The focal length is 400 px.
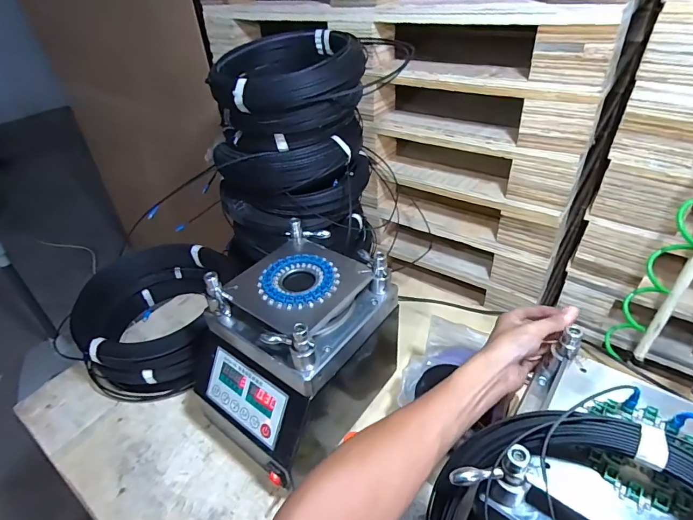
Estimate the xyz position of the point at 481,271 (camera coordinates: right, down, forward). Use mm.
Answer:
(351, 29, 1047)

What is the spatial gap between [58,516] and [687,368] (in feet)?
5.908

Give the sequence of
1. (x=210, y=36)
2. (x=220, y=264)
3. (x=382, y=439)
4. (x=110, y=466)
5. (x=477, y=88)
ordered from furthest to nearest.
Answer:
1. (x=210, y=36)
2. (x=220, y=264)
3. (x=477, y=88)
4. (x=110, y=466)
5. (x=382, y=439)

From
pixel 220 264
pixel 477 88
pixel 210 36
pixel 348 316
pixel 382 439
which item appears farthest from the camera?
pixel 210 36

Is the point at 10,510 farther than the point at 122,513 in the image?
Yes

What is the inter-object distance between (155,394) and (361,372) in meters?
0.407

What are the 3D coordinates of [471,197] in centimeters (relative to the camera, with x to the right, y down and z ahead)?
(28.8, -14.5, 93.0)

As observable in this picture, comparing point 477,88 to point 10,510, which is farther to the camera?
point 10,510

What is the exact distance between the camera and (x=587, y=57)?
665 millimetres

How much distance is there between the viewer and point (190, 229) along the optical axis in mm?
1359

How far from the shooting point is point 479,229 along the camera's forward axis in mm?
991

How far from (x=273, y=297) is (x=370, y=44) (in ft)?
2.070

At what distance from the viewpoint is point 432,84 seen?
0.838 metres

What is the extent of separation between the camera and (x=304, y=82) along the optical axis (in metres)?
0.731

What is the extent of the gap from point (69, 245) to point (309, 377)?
2.542 meters

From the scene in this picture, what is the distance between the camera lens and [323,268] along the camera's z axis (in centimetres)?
60.9

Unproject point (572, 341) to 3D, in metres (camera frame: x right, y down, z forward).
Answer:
(0.258, 0.093, 0.461)

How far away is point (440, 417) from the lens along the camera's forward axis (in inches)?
15.76

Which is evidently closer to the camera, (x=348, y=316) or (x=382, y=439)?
(x=382, y=439)

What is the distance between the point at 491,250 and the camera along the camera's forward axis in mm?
966

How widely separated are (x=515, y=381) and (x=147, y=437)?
62.0 cm

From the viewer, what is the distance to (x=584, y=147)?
729 millimetres

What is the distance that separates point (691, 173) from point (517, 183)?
0.908 feet
